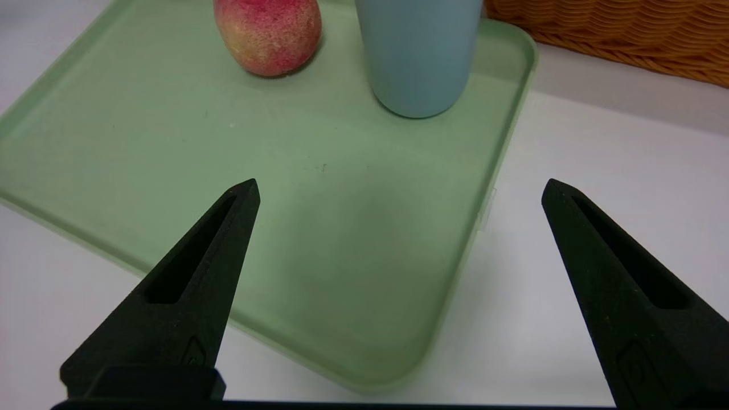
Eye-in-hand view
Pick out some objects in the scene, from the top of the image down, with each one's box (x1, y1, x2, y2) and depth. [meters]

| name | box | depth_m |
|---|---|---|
| green tray | [0, 0, 536, 390] | 0.237 |
| blue cup | [355, 0, 482, 118] | 0.199 |
| red peach | [214, 0, 322, 76] | 0.251 |

